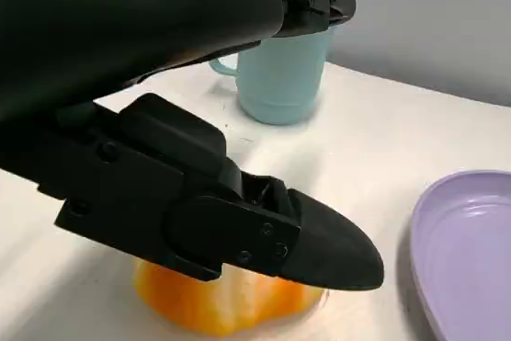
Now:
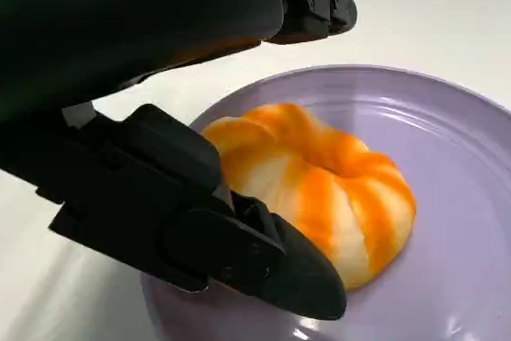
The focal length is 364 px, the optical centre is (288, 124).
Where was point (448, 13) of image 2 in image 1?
out of view
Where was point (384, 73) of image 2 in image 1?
out of view
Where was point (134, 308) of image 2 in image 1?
out of view
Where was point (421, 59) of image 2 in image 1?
out of view
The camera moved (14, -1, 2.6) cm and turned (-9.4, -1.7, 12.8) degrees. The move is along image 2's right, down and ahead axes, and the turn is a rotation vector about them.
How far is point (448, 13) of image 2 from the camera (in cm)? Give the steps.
Same point in image 1: out of view, so can't triangulate
Estimated depth ≈ 33.4 cm
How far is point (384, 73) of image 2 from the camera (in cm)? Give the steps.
Same point in image 1: out of view, so can't triangulate
Estimated depth ≈ 22.4 cm
